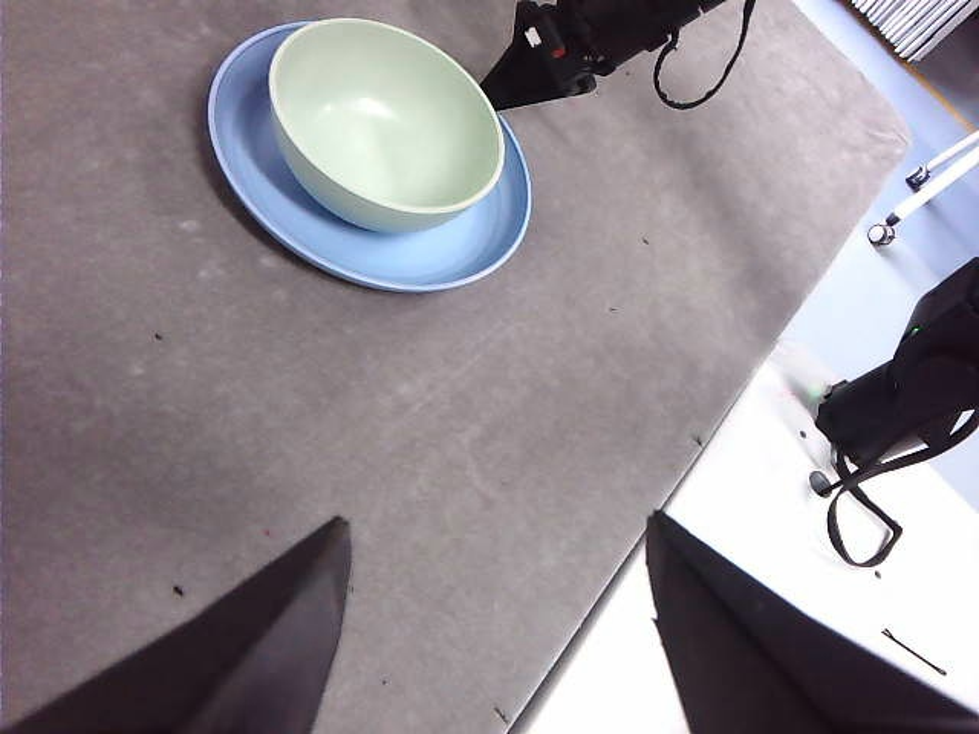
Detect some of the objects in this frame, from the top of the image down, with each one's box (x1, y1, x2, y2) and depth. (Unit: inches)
light green bowl: [269, 18, 505, 232], 18.0 in
blue plate: [208, 23, 531, 292], 17.7 in

